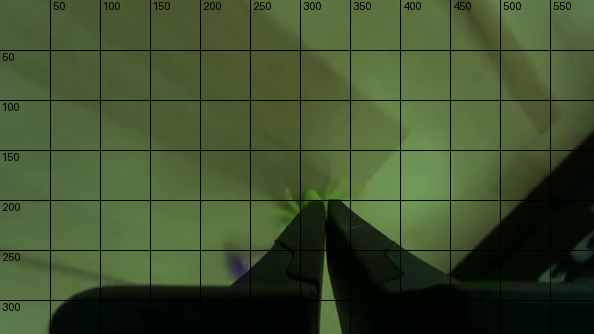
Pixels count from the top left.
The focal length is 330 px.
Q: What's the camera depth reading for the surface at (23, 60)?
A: Depth: 7.3 centimetres.
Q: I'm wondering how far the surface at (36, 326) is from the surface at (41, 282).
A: They're about 2.0 centimetres apart.
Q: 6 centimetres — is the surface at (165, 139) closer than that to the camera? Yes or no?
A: no
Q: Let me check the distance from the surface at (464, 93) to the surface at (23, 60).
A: Approximately 12.4 centimetres.
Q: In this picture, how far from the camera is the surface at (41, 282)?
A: Depth: 10.2 centimetres.
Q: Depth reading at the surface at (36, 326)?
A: Roughly 10.9 centimetres.
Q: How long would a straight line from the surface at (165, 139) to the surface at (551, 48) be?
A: Around 13.1 centimetres, point to point.
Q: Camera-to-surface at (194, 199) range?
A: About 10.3 centimetres from the camera.
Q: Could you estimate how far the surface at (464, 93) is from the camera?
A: That's 11.2 centimetres.
